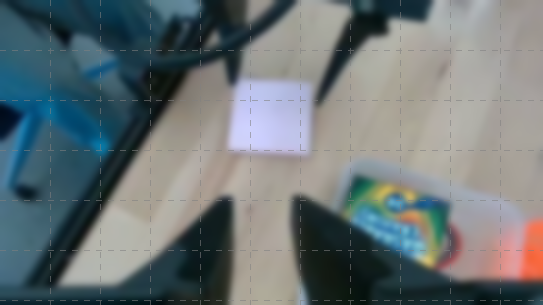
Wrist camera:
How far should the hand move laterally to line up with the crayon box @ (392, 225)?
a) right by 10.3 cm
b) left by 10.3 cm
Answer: a
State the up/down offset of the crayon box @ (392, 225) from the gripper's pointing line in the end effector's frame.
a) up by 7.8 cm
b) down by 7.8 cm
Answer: b
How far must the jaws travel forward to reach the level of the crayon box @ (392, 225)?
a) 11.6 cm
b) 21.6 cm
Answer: a
